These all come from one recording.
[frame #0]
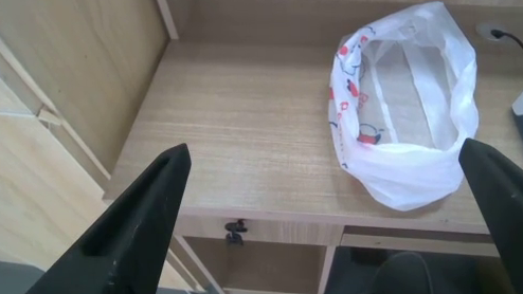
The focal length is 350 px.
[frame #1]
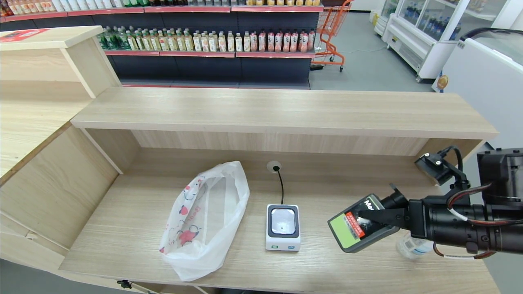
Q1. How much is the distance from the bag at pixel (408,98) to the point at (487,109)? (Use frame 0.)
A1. 4.9 in

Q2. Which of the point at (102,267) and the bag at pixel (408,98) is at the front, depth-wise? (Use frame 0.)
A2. the point at (102,267)

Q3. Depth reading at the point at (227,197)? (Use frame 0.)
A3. 17.7 in

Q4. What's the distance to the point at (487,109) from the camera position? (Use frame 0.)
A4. 20.3 in

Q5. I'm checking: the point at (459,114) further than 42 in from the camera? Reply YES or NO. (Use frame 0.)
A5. NO

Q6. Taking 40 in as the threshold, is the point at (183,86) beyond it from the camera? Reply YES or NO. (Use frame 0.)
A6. NO

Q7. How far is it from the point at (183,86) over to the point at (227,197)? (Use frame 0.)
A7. 8.7 in

